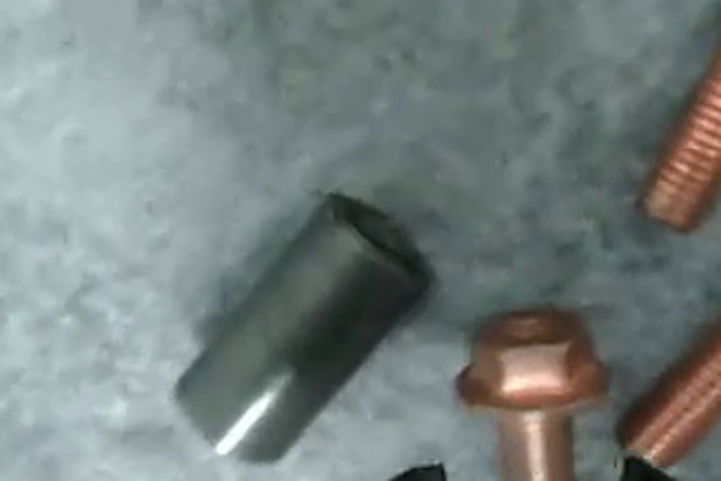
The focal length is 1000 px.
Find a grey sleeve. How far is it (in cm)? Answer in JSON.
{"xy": [300, 326], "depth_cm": 12.6}
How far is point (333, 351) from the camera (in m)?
0.128
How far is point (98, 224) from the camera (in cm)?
13.9
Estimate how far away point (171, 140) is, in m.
0.135
